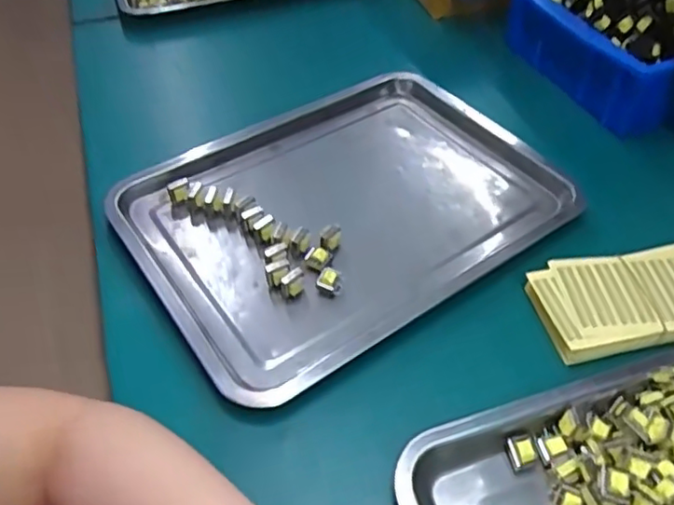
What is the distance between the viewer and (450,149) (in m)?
0.64

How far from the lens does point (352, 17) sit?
0.87m

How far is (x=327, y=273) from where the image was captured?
19.65 inches

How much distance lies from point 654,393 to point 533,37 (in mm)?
446

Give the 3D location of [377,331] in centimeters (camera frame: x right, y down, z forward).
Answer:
(3.0, 5.9, 46.7)

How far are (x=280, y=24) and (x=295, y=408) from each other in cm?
58.9

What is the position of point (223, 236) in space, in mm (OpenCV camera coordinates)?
(-105, -15, 562)

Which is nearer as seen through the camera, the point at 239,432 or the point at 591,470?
the point at 591,470

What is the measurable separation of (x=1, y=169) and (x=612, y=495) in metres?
1.53

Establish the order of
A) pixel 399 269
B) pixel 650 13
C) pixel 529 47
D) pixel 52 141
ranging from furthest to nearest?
pixel 52 141
pixel 529 47
pixel 650 13
pixel 399 269

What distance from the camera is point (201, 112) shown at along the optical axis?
983 mm

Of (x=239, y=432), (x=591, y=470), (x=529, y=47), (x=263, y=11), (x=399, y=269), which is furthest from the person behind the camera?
(x=263, y=11)

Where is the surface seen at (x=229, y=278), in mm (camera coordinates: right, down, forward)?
(-92, 21, 520)

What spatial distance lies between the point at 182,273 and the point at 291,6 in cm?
48.0

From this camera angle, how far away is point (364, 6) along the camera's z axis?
2.866 feet

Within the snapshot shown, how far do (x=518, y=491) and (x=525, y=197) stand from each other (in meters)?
0.28

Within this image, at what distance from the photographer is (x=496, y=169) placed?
2.015ft

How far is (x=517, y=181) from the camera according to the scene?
59.9 centimetres

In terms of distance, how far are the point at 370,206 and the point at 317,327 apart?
15.9 cm

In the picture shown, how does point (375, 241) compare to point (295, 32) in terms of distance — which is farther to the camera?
point (295, 32)

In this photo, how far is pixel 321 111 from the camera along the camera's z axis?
656 mm

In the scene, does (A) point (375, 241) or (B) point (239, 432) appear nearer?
(B) point (239, 432)

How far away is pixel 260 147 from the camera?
0.63 metres
